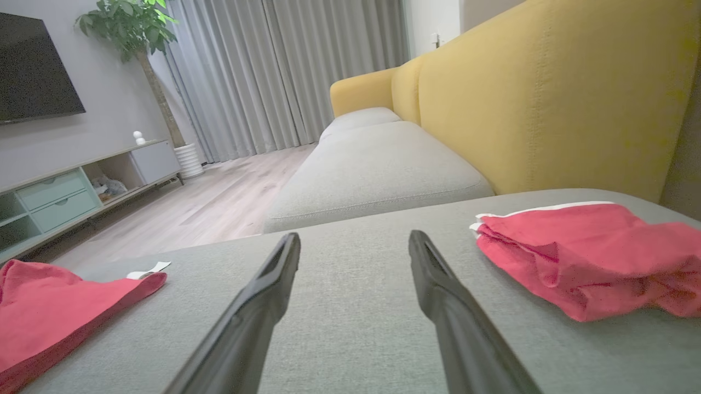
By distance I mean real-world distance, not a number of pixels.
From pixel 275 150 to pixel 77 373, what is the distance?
370.7 centimetres

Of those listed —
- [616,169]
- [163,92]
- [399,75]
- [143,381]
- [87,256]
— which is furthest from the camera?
[163,92]

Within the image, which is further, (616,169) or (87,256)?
(87,256)

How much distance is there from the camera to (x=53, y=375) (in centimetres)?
24.8

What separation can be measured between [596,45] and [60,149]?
10.223 feet

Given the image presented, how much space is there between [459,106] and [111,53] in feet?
11.234

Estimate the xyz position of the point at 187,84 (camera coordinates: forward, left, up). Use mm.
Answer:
(3396, 2089, 1723)

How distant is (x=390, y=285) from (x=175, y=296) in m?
0.263

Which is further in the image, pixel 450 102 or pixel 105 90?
pixel 105 90

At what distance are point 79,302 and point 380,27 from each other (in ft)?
12.094

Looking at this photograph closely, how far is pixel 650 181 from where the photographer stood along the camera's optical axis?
0.504 metres

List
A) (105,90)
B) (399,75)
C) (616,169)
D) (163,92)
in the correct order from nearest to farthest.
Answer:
(616,169) → (399,75) → (105,90) → (163,92)

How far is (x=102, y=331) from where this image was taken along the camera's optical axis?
0.294 m

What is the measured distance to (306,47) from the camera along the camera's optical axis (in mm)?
3195

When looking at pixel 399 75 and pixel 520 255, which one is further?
pixel 399 75

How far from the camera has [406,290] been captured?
26.0 centimetres

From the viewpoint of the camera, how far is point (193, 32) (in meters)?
3.153

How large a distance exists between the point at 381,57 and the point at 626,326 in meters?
3.651

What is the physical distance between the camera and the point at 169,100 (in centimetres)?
324.3

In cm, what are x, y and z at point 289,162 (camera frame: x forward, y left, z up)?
(283.2, 63.9, 59.6)

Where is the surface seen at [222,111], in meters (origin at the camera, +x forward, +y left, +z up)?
(3.528, 1.696, 1.412)

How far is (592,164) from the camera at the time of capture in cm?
49.5

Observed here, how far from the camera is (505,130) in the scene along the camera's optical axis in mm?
561
